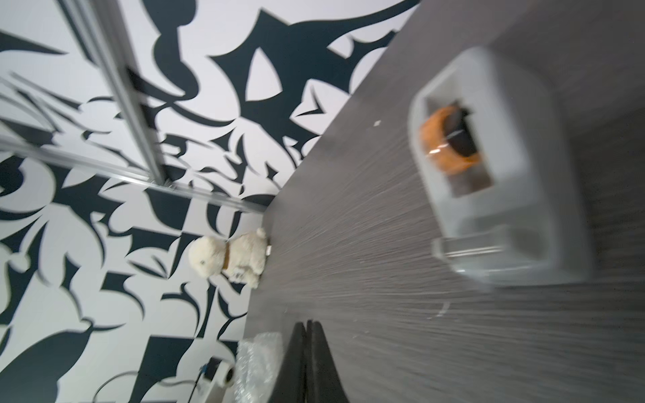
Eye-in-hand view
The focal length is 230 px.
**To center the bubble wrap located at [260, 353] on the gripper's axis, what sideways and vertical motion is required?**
Left 7.5 cm and down 23.6 cm

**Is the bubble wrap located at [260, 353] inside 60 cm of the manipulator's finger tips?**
Yes

